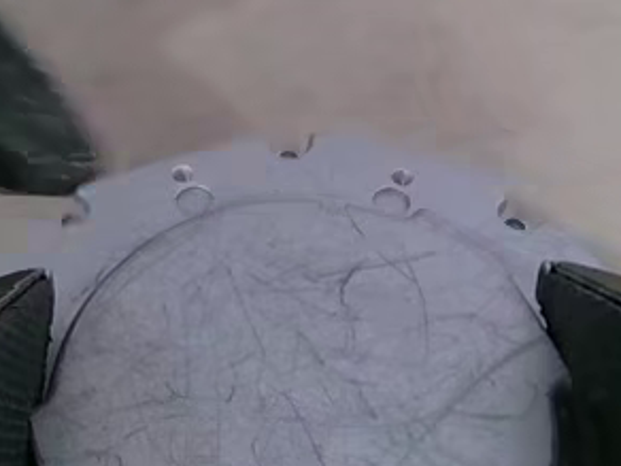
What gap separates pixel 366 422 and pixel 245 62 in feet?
0.45

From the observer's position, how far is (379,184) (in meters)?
0.11

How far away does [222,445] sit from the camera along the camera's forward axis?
0.09 m

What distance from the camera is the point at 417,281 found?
0.327 ft

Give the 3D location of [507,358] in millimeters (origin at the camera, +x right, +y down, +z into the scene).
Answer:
(21, 14, 95)

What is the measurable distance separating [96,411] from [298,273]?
0.03 meters

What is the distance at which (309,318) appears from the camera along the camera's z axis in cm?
9.6

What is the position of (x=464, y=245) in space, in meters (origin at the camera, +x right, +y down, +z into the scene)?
(0.018, 0.001, 0.104)

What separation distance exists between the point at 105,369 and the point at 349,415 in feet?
0.09

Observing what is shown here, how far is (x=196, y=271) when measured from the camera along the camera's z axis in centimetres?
10.0

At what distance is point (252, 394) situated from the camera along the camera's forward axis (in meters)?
0.09

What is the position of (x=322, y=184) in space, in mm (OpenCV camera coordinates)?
(1, -6, 110)

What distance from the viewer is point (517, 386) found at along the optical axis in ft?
0.31

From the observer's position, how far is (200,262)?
101 millimetres

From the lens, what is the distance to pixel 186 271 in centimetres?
10.0

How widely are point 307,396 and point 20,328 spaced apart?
0.03 metres
